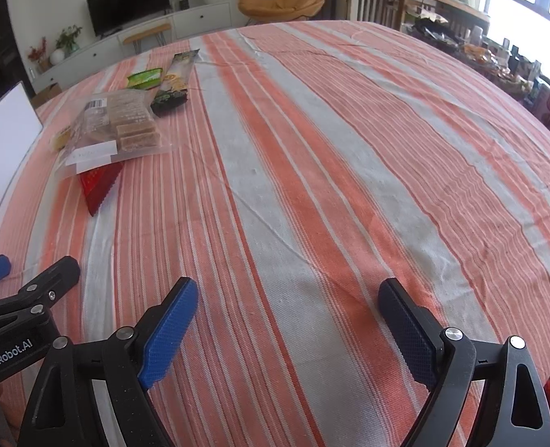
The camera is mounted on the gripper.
Query: the point at (248,241) vs the point at (328,75), which is further away
Result: point at (328,75)
Query: the point at (228,171) vs the point at (198,236), which is further away
Result: point at (228,171)
Query: the point at (172,352) vs the point at (165,28), which is further away
Result: point at (165,28)
Query: Find the real distance, not the image one, between the point at (165,28) and the point at (248,241). Measure in centimetres.
Result: 268.2
Query: I'd like the distance from the camera to the point at (126,36). Measure in centimetres.
Result: 170.2
Query: Any idea how far the point at (198,236) is from the point at (228,171) (centimetres)?
Result: 5.4
